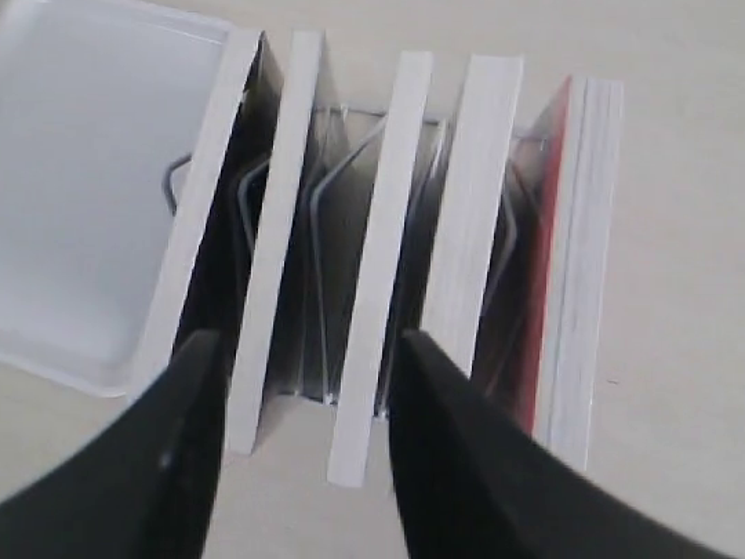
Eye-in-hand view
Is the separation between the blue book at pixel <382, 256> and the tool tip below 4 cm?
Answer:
nope
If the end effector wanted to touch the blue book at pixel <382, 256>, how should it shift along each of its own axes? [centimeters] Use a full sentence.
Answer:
It's 2.3 cm to the right, 2.3 cm down and 9.9 cm forward.
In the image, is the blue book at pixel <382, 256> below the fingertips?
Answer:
Nope.
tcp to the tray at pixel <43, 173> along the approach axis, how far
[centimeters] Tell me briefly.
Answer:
That'd be 34.8 cm.
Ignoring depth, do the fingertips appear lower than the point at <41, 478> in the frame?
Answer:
Nope.
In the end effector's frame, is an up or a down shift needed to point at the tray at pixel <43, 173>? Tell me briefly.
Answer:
It's down.
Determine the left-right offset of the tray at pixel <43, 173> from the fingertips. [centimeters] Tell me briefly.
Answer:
Maybe 18.4 cm to the left.
